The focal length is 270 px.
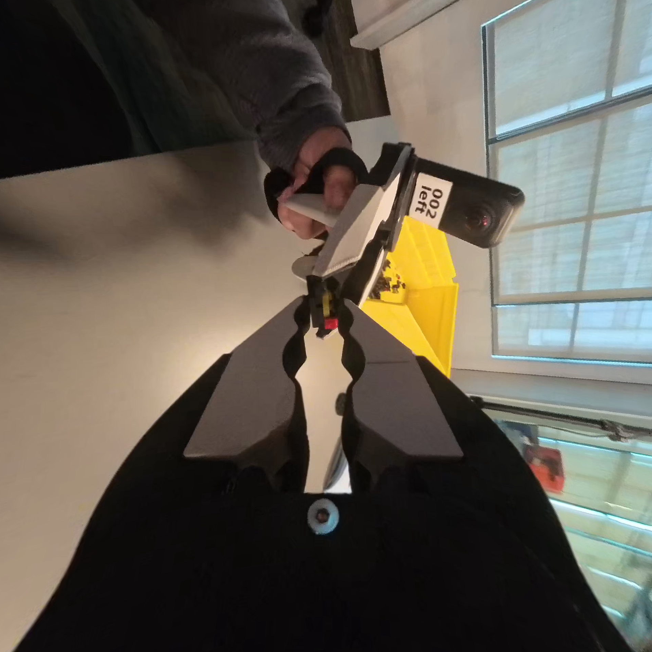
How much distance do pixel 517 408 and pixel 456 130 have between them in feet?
7.684

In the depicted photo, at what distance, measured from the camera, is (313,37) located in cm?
150.3

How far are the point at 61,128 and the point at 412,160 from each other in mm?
308

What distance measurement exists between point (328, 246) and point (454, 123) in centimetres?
277.6

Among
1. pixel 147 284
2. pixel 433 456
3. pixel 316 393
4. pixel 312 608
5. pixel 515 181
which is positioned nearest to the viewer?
pixel 312 608

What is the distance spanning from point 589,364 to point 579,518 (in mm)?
3153

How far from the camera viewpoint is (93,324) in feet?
0.521

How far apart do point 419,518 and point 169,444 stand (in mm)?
58

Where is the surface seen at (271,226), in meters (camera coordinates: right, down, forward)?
(-0.055, -0.101, 0.276)

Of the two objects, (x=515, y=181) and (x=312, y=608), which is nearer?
(x=312, y=608)

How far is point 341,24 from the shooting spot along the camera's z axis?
1761 mm

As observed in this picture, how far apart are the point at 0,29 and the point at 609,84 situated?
295.3 cm

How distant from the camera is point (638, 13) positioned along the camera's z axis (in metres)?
1.591

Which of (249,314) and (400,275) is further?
(400,275)

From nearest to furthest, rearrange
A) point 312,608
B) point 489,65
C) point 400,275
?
point 312,608
point 400,275
point 489,65

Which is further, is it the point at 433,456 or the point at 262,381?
the point at 262,381

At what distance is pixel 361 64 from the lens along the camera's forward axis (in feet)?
6.500

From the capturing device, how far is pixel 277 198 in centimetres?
22.0

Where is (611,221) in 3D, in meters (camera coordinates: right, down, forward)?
(2.262, -0.831, 2.172)

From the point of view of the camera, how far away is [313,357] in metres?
0.336

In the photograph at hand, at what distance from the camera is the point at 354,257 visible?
0.136 m

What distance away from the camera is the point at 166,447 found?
66 mm

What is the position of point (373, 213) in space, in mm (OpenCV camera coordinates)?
(25, -59, 143)
